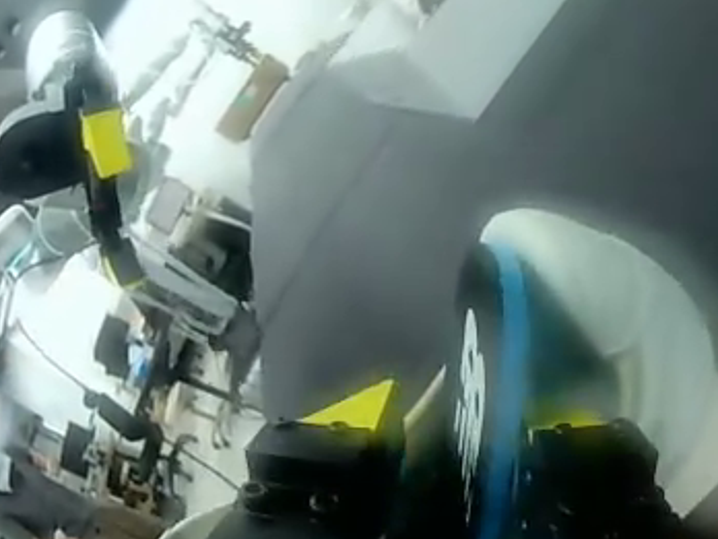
distance from camera to pixel [308, 331] (cm)? Reply in plain English.
Answer: The depth of pixel [308, 331] is 48.0 cm.
From where this photo was taken, how far away is pixel [716, 100] (cm)? Reply in plain English.
Answer: The depth of pixel [716, 100] is 16.2 cm.
Roughly how far is pixel [227, 428] from pixel [698, 494] in the actual scene (cm)? Reply in plain English.
Answer: The distance from pixel [227, 428] to pixel [698, 494] is 317.0 cm.
Looking at this photo, what's the depth of pixel [213, 137] (cm)? Reply in plain English.
Answer: The distance between the lens and pixel [213, 137] is 412.9 cm.
